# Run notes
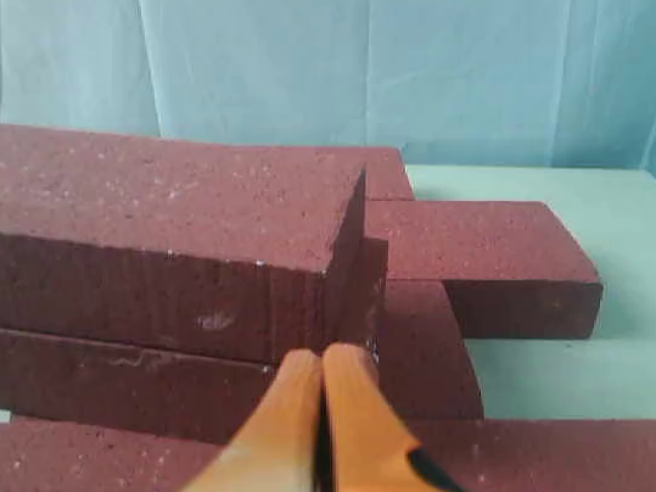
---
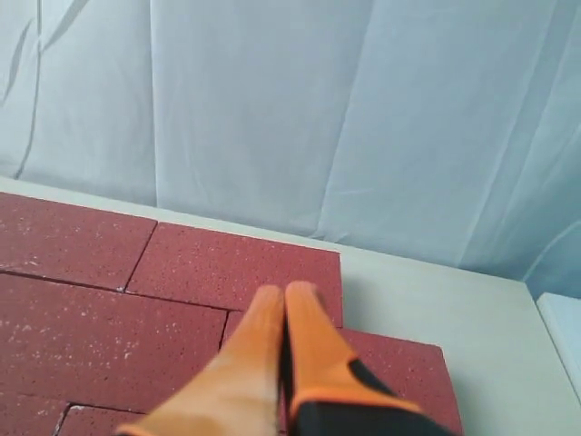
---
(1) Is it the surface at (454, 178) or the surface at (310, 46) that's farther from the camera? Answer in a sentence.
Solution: Ranking the surface at (454, 178) and the surface at (310, 46) by depth, the farther comes out as the surface at (454, 178).
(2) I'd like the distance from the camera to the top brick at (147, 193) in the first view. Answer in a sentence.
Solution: The distance from the camera to the top brick at (147, 193) in the first view is 277 millimetres.
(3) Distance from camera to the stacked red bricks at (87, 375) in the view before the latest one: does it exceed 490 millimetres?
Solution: Nope
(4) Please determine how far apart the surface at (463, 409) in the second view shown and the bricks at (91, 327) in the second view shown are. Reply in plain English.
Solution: Straight-line distance, the surface at (463, 409) in the second view shown to the bricks at (91, 327) in the second view shown: 398 millimetres.
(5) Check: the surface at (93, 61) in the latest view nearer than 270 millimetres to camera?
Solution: Nope
